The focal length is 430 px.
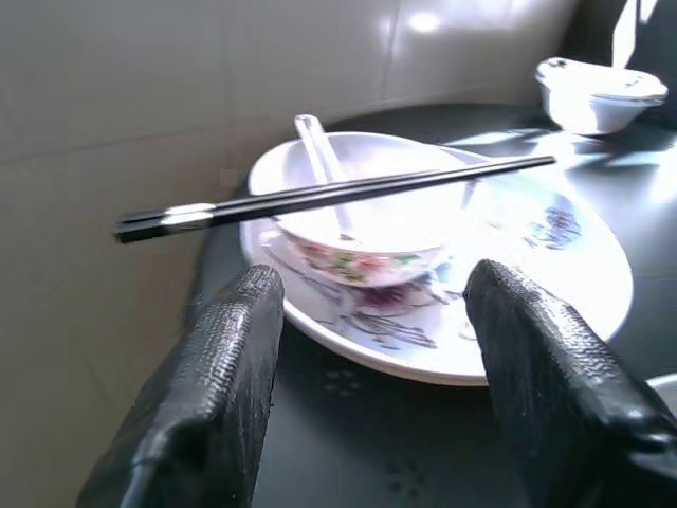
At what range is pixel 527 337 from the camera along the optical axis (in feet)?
0.236

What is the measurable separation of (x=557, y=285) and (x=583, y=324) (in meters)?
0.182

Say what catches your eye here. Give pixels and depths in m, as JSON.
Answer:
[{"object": "small bowl", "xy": [365, 227], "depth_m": 0.255}, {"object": "plate", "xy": [529, 266], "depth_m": 0.250}, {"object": "white spoon", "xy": [319, 159], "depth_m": 0.277}]

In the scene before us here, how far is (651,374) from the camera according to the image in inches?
7.87

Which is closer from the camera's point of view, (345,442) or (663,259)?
(345,442)

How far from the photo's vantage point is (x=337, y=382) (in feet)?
0.635

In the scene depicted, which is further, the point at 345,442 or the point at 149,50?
the point at 149,50

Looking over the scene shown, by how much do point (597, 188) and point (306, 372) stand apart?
11.43 inches

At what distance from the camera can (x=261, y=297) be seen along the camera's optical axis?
8.3 cm

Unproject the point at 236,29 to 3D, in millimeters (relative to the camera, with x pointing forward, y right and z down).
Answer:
(368, -88, -188)

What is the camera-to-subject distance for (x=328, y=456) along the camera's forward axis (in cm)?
16.8

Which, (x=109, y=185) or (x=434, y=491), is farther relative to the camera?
(x=109, y=185)

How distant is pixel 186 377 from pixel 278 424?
0.427 feet

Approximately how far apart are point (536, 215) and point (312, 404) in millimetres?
198

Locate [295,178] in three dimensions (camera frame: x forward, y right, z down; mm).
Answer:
(280, -28, -45)

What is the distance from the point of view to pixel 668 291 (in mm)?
243

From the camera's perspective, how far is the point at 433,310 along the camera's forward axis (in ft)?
0.721

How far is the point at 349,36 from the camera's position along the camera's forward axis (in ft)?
1.402
